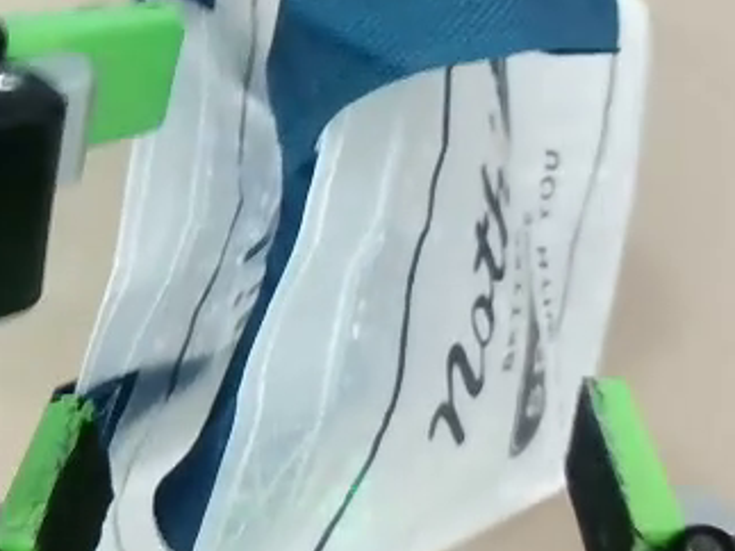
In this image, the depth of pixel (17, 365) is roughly 46.2 cm.
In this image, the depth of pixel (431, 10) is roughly 12.0 cm.
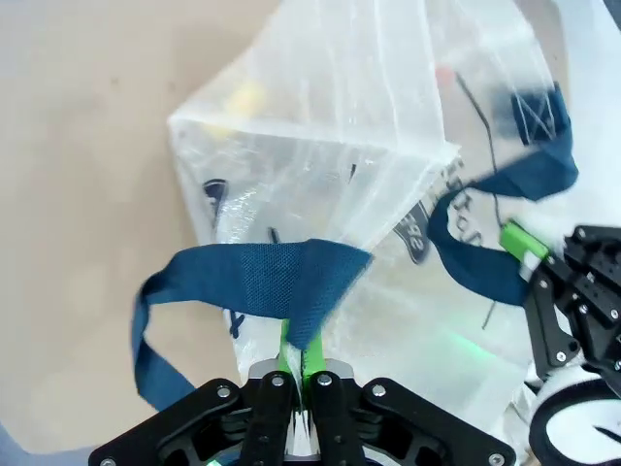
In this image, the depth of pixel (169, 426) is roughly 8.1 cm.
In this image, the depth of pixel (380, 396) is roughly 9.6 cm.
